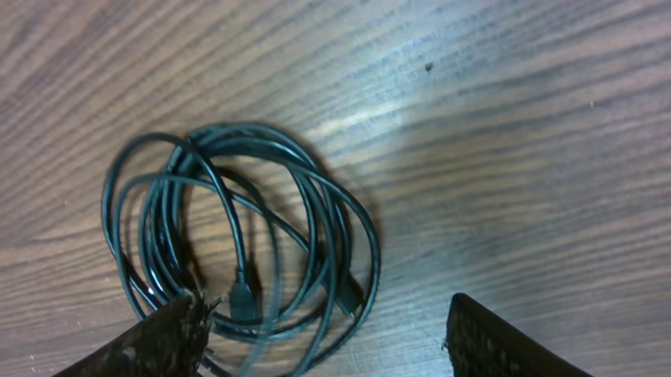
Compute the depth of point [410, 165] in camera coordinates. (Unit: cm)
15.7cm

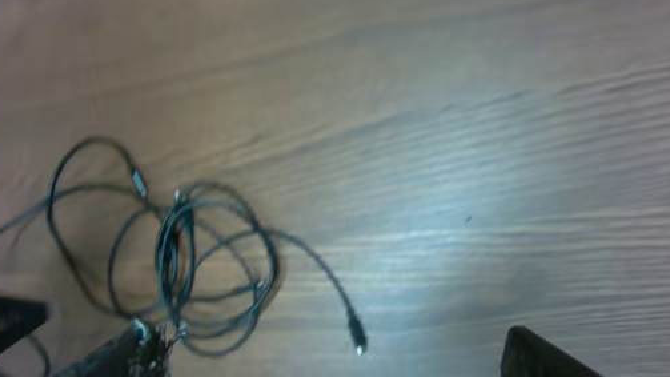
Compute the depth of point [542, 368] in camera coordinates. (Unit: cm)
7.7cm

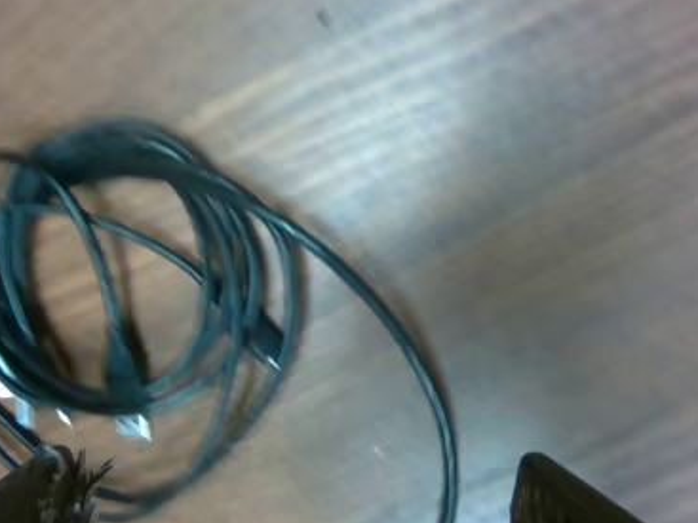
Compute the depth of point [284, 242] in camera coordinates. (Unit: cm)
22.3cm

